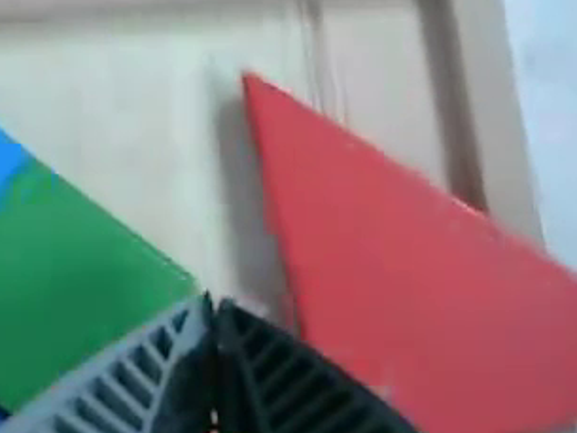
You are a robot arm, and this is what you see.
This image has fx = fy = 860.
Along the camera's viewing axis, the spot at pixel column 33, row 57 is 6 in out.
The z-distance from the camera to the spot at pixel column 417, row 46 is 6 in.
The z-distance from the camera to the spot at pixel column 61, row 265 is 6 in.
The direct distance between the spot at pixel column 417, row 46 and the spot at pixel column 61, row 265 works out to 3 in.
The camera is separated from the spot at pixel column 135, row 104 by 6 in.
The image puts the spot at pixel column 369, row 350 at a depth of 6 in.
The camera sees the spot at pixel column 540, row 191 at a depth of 6 in.
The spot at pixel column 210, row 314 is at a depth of 5 in.
